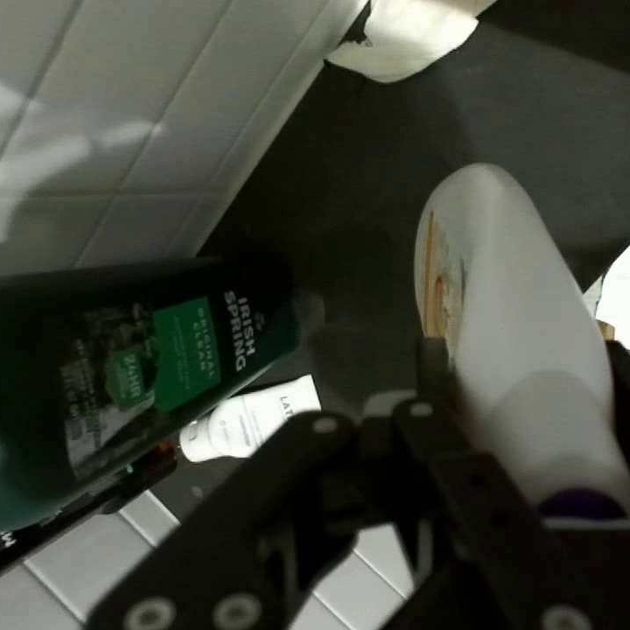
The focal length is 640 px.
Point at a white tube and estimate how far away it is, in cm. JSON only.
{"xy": [233, 428], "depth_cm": 43.9}
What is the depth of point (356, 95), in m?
0.38
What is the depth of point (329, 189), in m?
0.40
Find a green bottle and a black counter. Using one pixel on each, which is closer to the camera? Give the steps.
Green bottle: pixel (23, 376), depth ≈ 21.6 cm
Black counter: pixel (547, 105), depth ≈ 35.4 cm
Compare the depths: 21.6 < 35.4
Closer: green bottle
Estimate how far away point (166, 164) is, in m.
0.33
